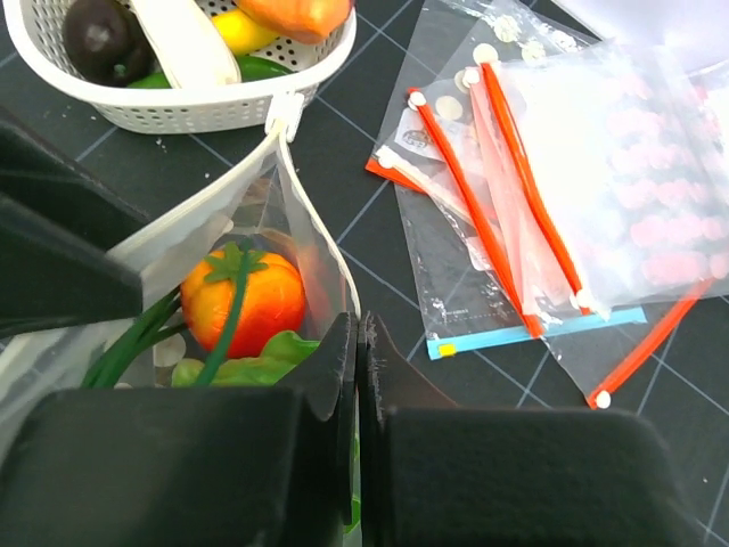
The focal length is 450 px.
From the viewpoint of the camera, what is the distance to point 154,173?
1.215ft

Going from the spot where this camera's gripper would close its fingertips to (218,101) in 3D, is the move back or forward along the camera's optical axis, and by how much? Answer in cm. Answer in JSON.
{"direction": "forward", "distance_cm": 15.7}

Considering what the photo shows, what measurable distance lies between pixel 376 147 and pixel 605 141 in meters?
0.245

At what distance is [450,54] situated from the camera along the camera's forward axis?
463mm

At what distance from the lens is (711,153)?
18.93 inches

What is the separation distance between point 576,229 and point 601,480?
44.6 cm

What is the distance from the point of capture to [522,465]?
1.26 inches

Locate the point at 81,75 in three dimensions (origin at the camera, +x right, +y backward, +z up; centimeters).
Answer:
(-22.8, -35.3, 15.8)

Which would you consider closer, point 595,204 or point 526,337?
point 526,337

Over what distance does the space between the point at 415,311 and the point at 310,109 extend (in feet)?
0.690

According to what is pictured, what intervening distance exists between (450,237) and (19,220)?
0.351 m

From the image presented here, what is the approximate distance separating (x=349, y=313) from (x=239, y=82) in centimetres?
27.0

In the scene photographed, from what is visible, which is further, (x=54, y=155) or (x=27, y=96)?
(x=27, y=96)

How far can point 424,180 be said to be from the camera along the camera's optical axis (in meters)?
0.413

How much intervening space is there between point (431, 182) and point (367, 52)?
0.500 feet

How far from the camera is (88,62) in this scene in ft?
1.087

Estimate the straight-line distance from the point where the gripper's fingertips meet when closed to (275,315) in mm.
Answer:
136

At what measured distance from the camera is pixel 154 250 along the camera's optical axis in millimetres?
136

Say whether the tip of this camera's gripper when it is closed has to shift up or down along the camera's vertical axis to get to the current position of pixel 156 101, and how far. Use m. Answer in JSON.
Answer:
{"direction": "up", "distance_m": 0.132}

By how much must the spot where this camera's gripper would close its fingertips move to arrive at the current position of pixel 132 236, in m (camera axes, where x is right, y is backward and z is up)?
(-0.067, 0.017, 0.029)

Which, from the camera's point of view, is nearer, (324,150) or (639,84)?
(324,150)

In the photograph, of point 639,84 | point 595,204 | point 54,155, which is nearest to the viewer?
point 54,155

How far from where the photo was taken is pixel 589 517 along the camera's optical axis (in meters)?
0.030

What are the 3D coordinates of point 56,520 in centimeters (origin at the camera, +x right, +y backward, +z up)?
(-2.0, -2.9, -1.6)

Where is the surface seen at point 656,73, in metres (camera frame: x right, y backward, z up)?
(0.324, -0.493, 0.223)

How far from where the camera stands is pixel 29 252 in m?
0.095

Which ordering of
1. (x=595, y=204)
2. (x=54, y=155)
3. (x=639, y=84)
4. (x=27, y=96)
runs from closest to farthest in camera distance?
(x=54, y=155) < (x=27, y=96) < (x=595, y=204) < (x=639, y=84)
